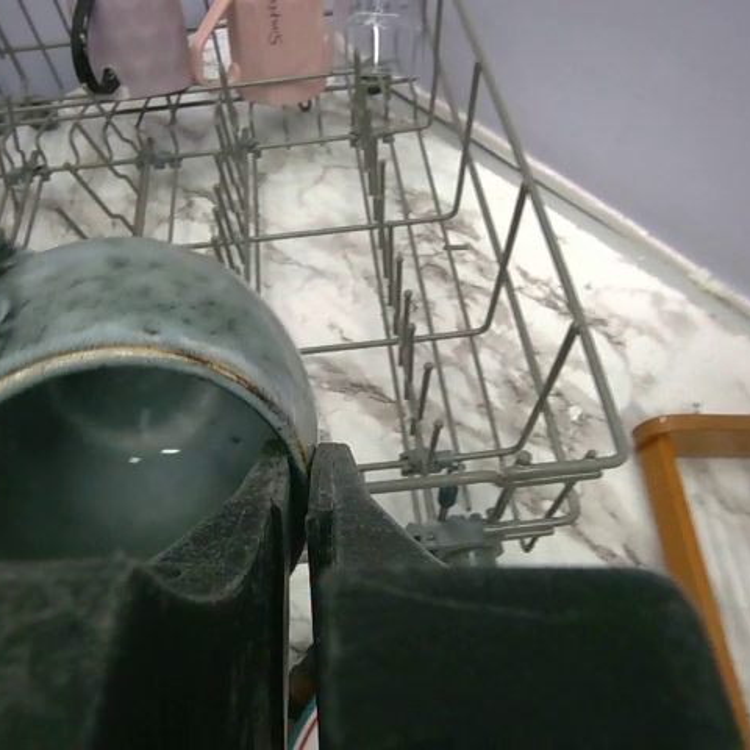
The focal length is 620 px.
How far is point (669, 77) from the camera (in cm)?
42.1
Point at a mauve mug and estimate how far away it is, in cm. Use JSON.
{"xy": [133, 39], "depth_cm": 45.9}
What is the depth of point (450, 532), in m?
0.293
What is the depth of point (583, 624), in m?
0.032
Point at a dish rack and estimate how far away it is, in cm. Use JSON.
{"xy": [452, 360], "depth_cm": 44.3}
